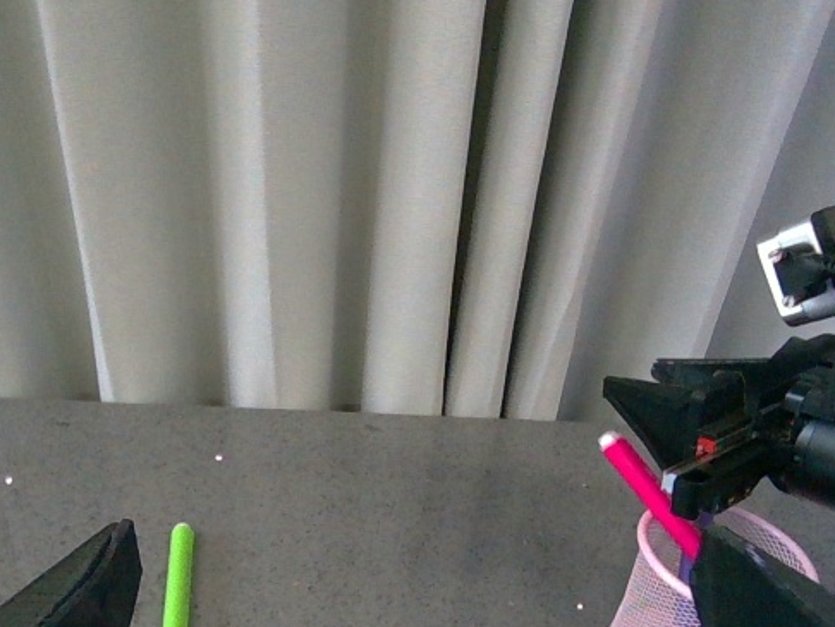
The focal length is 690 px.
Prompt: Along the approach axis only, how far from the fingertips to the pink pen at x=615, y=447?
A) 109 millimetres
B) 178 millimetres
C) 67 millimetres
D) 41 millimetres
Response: B

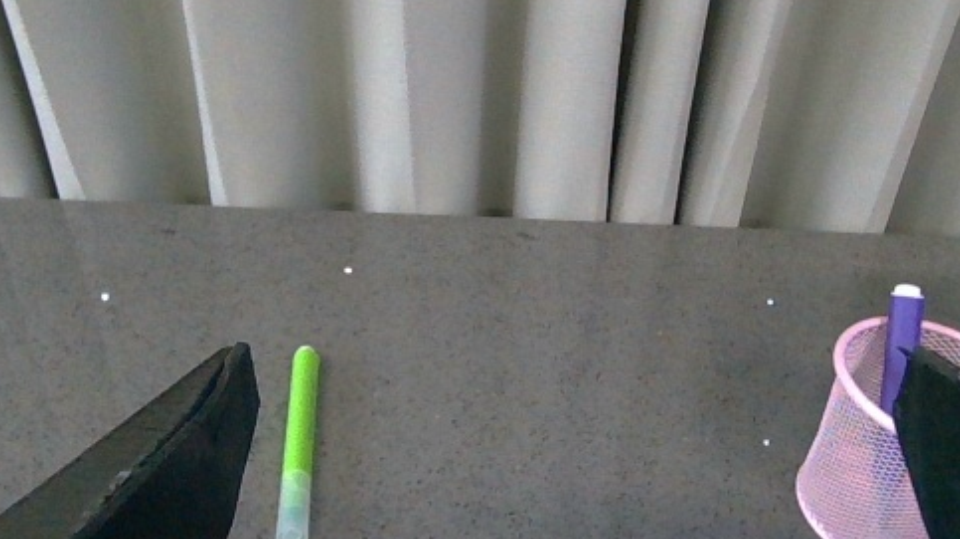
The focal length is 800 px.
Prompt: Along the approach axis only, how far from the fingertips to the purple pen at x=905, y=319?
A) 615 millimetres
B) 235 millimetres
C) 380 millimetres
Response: B

